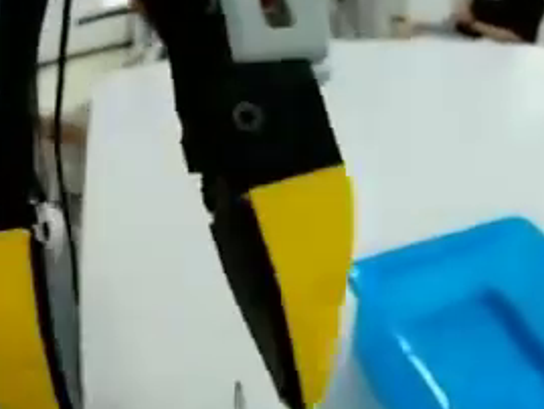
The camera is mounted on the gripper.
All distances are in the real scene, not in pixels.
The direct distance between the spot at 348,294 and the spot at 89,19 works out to 677 millimeters.
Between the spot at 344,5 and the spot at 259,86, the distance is 2273 millimeters.
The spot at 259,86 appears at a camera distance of 77 millimeters.
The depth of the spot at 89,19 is 666 millimeters.
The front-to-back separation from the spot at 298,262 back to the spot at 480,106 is 435 millimeters.
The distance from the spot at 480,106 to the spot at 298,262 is 532 millimeters.
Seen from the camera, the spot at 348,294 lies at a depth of 249 millimeters.
